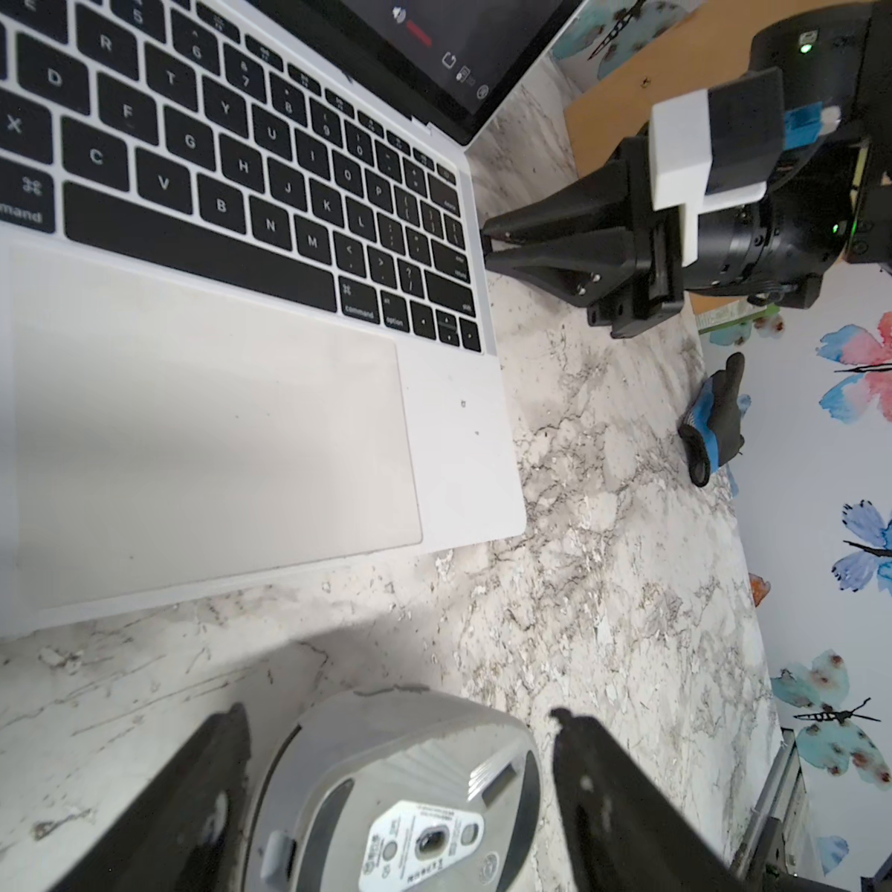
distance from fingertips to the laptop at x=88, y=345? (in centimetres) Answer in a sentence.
The separation between the fingertips and the laptop at x=88, y=345 measures 12.2 cm.
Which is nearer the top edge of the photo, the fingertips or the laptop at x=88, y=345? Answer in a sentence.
The laptop at x=88, y=345 is nearer the top of the photo than the fingertips.
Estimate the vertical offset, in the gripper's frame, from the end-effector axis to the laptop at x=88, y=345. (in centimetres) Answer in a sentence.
For the arm to point straight at the laptop at x=88, y=345, its up/down shift in gripper coordinates is 5.2 cm up.
